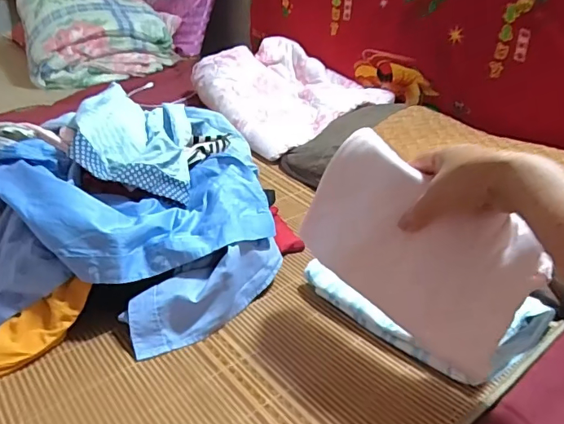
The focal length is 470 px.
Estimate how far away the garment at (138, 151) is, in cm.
72.5
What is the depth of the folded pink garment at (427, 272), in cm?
48.7
